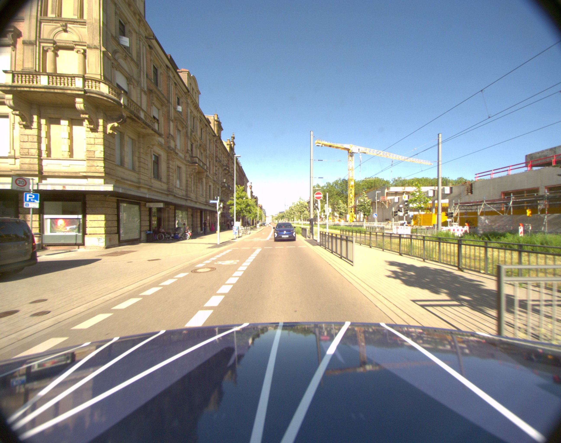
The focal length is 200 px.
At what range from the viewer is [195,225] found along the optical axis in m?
25.4

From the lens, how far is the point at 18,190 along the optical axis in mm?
8532

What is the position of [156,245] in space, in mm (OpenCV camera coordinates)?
(-8911, 1540, 14016)

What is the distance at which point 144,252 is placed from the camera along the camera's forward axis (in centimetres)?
1102

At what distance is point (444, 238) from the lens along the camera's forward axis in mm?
15337

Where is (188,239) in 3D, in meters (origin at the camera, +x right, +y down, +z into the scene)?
(-8.13, 1.36, 17.25)

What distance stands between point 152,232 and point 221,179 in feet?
77.6

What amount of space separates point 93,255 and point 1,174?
6.71 m

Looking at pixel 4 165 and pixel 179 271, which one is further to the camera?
pixel 4 165

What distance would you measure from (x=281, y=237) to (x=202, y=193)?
1810cm

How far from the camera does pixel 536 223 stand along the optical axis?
2007 cm

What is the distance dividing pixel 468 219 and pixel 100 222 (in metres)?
38.9

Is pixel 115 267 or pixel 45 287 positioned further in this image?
pixel 115 267

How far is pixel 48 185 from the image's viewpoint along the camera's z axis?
11.0 m

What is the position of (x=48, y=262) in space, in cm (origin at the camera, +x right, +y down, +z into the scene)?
(-1024, 170, 864)

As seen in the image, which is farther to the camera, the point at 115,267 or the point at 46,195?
the point at 46,195

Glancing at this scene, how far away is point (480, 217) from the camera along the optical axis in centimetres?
2281

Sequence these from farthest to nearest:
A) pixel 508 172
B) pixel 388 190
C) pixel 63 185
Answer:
1. pixel 388 190
2. pixel 508 172
3. pixel 63 185

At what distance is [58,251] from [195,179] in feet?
52.8

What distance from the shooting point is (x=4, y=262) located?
5416mm

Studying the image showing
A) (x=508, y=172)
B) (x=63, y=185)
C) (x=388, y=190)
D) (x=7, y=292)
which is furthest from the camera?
(x=388, y=190)

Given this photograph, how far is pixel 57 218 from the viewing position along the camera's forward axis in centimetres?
1090

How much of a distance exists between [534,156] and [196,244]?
66040 millimetres
